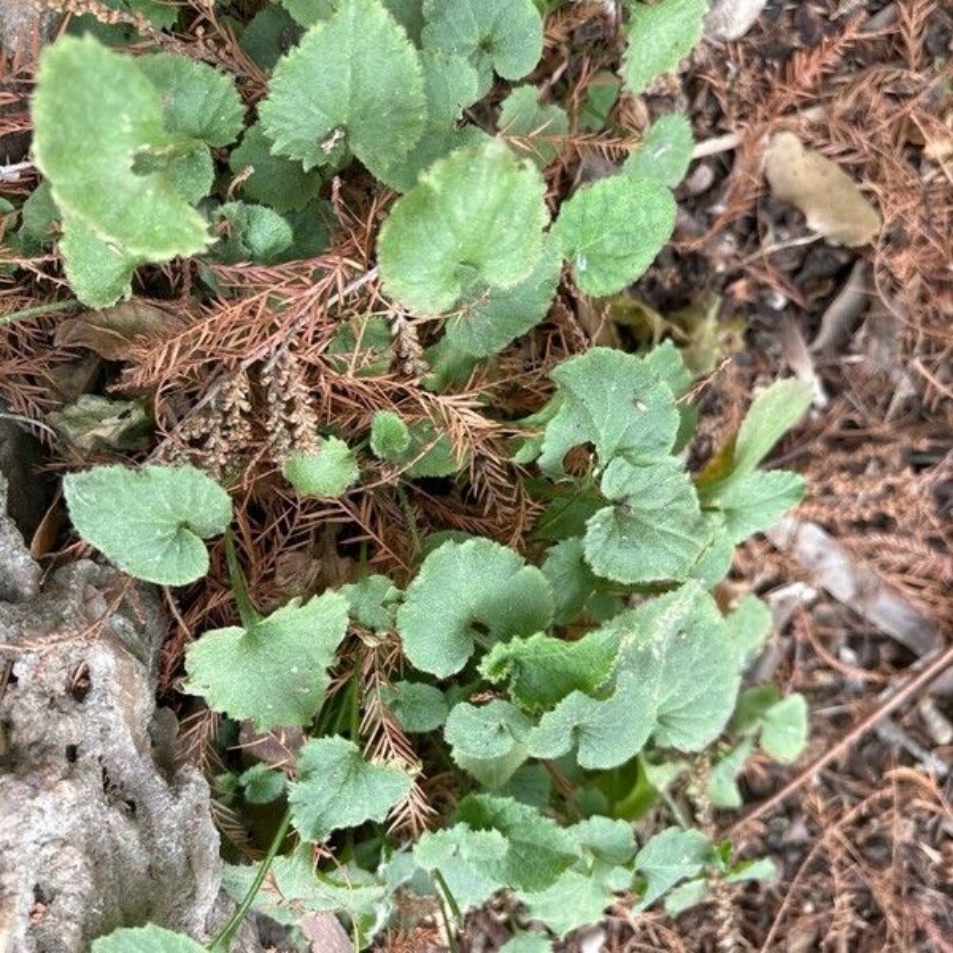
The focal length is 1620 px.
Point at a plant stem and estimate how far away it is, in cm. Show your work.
Position in the image: (251, 890)
Edges: (216, 952), (289, 809)
Span in the image = sqrt((289 - 216)^2 + (952 - 809)^2) = 161 px
Actual span: about 4.2 cm
Distance = focal length * actual span / span in the image = 1620 * 4.2 / 161 = 42.3 cm
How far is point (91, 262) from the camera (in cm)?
40.8
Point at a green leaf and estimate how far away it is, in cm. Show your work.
Position in the image: (107, 148)
Edges: (56, 43), (162, 259)
Span in the image = sqrt((162 - 56)^2 + (259 - 43)^2) = 241 px
Actual span: about 5.4 cm
Distance = focal length * actual span / span in the image = 1620 * 5.4 / 241 = 36.3 cm
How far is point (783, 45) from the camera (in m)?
0.569
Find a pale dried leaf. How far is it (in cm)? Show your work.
Position in the image: (820, 191)
Edges: (769, 145), (872, 239)
Span in the image = sqrt((872 - 769)^2 + (239 - 145)^2) = 139 px
Actual span: about 5.0 cm
Distance = focal length * actual span / span in the image = 1620 * 5.0 / 139 = 58.3 cm
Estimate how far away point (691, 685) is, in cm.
48.5
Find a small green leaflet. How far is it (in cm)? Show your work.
Position in the image: (464, 229)
Edges: (388, 293), (536, 169)
Span in the image = sqrt((536 - 388)^2 + (293 - 169)^2) = 193 px
Actual span: about 4.6 cm
Distance = focal length * actual span / span in the image = 1620 * 4.6 / 193 = 38.6 cm
